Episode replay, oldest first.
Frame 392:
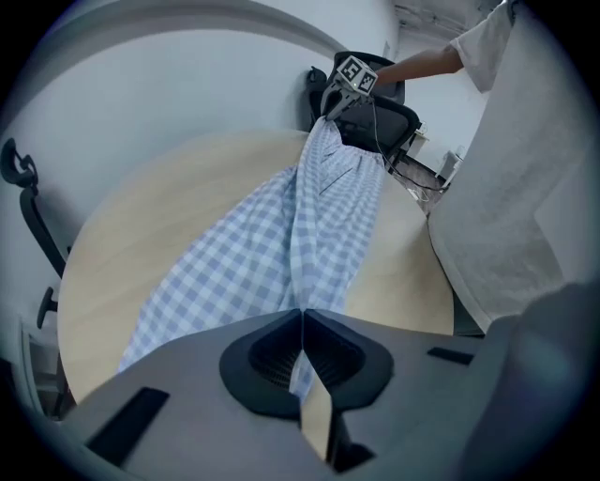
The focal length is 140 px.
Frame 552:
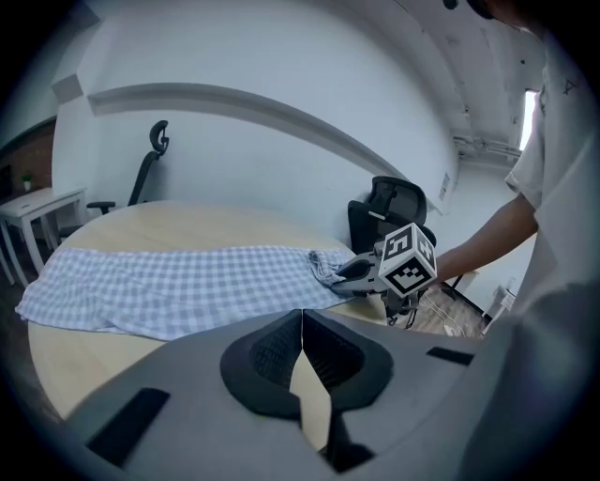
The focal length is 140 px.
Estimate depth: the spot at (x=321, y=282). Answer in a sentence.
The distance from the camera to the spot at (x=321, y=282) is 30 cm.
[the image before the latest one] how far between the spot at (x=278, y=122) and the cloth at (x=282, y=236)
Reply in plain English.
Straight-line distance, the spot at (x=278, y=122) to the cloth at (x=282, y=236): 139 cm.
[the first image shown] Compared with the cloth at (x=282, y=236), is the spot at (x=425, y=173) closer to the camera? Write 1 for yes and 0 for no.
0
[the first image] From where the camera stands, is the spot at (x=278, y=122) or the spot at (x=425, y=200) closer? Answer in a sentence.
Comparing the spot at (x=278, y=122) and the spot at (x=425, y=200), the smaller distance from the camera belongs to the spot at (x=278, y=122).
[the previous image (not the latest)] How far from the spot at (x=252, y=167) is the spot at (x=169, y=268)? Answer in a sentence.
Taking depth into account, the spot at (x=169, y=268) and the spot at (x=252, y=167) are 25 cm apart.
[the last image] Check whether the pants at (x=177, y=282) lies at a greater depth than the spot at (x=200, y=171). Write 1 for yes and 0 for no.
0
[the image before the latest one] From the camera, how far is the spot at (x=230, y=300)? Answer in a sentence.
Measured from the camera, the spot at (x=230, y=300) is 13 cm away.
